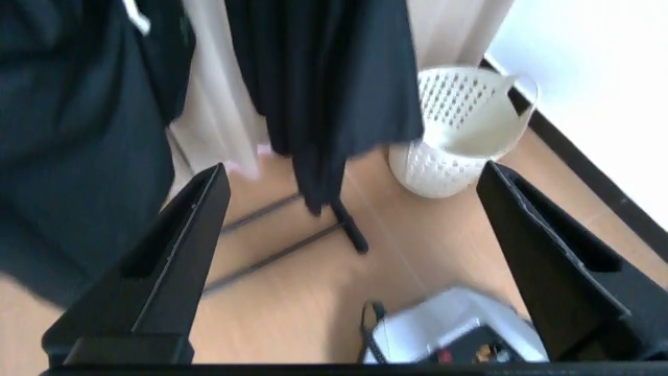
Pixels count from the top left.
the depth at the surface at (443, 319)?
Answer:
83.9 cm, roughly.
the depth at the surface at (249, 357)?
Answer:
97.6 cm, roughly.
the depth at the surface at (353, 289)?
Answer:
109.9 cm, roughly.
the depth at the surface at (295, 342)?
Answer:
101.0 cm, roughly.
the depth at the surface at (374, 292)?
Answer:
110.0 cm, roughly.
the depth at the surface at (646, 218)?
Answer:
122.8 cm, roughly.
